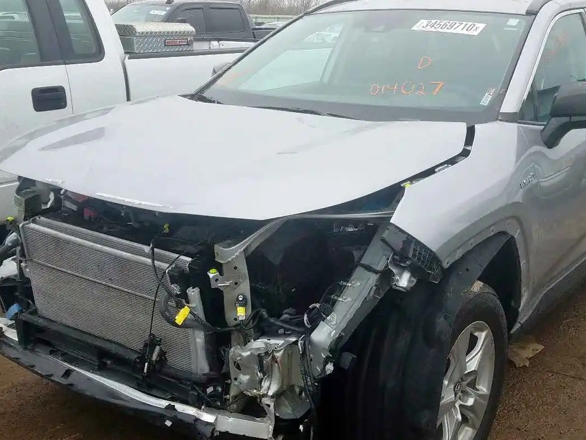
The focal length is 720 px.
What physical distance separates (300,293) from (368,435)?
1.77ft

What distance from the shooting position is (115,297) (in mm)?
2680

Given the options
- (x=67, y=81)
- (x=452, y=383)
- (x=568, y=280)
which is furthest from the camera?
(x=67, y=81)

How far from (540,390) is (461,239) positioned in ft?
4.98

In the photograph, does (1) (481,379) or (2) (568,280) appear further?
(2) (568,280)

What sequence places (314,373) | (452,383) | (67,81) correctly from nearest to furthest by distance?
(314,373), (452,383), (67,81)

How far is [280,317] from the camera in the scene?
247 cm

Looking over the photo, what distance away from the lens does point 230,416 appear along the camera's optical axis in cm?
236

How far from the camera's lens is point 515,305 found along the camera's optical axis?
10.1ft

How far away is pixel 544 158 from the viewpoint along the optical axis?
3085 mm

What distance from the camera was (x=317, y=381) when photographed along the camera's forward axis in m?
2.32

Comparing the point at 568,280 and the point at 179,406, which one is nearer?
the point at 179,406

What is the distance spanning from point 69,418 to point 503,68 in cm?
255

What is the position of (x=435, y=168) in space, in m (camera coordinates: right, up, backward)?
(0.52, 0.19, -2.60)

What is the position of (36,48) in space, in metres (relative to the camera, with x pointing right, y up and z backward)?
(-1.74, 1.17, -4.93)

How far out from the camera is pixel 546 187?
3.09 metres

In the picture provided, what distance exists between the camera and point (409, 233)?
232 cm

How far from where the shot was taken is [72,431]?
3.23 metres

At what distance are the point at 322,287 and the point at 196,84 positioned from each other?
12.2 feet

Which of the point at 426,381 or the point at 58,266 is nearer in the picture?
the point at 426,381

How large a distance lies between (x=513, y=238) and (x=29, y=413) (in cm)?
233

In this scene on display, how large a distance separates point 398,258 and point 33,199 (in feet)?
5.30

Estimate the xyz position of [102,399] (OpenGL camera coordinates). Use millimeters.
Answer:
(-676, -639, -2574)
